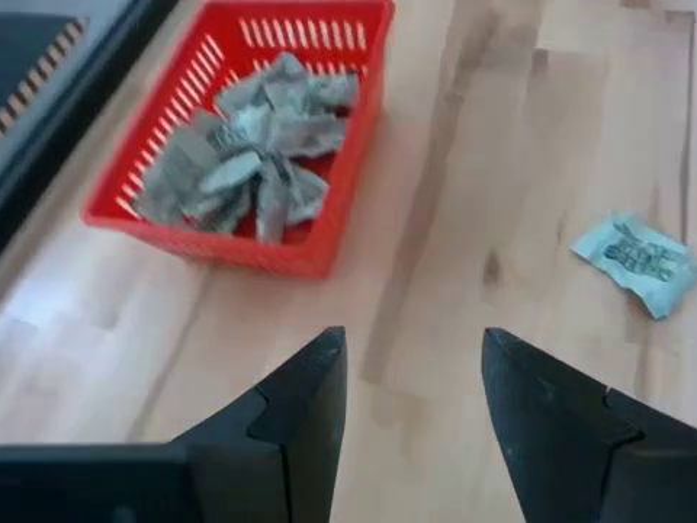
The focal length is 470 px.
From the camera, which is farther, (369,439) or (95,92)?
(95,92)

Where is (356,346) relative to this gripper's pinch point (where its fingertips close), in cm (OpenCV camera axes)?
(-1.2, 1.9, 11.0)

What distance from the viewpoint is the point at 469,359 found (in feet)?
0.675

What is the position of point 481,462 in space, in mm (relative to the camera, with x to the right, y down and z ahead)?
(54, 81, 186)

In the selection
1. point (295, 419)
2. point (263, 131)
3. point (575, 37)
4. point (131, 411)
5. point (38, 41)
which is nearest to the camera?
point (295, 419)

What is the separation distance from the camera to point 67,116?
30.9 centimetres

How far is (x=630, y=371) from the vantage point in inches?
7.48

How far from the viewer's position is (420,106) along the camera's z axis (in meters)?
0.278

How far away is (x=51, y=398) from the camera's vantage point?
23.8cm

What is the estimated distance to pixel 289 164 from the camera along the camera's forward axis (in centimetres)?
25.4

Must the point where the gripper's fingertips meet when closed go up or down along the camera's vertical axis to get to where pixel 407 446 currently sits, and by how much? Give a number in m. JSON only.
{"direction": "down", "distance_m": 0.057}

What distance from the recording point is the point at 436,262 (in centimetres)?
23.0

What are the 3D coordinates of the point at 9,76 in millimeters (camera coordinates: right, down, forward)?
(-1253, -686, 1799)

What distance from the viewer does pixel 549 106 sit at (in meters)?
0.260

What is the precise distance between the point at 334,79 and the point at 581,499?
10.01 inches

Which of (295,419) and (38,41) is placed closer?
(295,419)

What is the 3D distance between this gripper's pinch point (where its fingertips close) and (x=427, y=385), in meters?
0.103

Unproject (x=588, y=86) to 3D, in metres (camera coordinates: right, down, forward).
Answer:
(0.138, -0.100, 0.261)

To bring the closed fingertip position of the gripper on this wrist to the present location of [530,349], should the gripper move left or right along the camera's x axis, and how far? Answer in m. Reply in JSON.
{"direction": "right", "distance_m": 0.020}

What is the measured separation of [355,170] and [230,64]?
113 millimetres

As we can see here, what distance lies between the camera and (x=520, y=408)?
8.2 centimetres

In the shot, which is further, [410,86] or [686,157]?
[410,86]

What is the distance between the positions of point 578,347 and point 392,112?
0.167m

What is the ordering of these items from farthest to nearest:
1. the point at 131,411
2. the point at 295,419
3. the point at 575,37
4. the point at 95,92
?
1. the point at 95,92
2. the point at 575,37
3. the point at 131,411
4. the point at 295,419

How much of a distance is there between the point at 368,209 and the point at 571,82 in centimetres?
14.1

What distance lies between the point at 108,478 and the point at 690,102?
308 mm

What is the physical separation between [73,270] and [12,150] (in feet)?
0.314
